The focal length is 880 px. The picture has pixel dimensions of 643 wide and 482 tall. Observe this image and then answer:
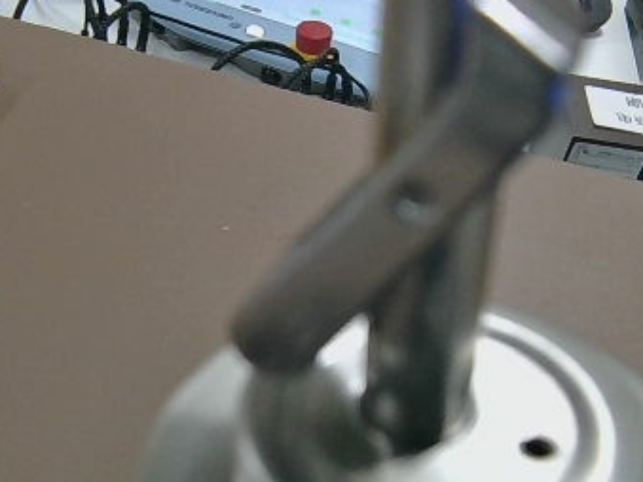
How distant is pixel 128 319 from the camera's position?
0.375 m

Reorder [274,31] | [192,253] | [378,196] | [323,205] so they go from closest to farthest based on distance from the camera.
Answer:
[378,196] < [192,253] < [323,205] < [274,31]

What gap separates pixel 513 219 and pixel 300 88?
0.652ft

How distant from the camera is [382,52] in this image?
0.189 meters

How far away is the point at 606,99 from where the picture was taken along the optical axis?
2.048 feet

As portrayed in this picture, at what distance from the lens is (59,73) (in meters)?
0.500

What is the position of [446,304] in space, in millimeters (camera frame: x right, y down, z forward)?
(32, 16, 223)

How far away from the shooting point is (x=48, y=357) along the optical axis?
1.162 feet

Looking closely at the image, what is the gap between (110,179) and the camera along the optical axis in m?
0.439

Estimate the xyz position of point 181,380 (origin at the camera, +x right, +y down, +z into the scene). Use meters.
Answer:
(-0.057, 0.057, 0.355)

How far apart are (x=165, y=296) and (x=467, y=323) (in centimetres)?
18.9

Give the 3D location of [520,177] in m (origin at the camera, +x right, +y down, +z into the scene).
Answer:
(0.109, -0.035, 0.486)

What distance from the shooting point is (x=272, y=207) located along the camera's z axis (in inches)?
17.33

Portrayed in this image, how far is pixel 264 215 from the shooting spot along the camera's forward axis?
43.6cm

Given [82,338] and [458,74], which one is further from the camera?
[82,338]

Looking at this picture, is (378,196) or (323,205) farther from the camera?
(323,205)

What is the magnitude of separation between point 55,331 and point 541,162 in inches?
11.13

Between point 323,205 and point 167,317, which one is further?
point 323,205

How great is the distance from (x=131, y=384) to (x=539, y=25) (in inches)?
9.26

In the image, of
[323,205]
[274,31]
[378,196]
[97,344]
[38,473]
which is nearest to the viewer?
[378,196]

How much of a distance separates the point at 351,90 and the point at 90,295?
0.949 ft

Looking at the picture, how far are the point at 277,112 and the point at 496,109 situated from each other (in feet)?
1.086

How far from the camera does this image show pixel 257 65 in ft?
2.141
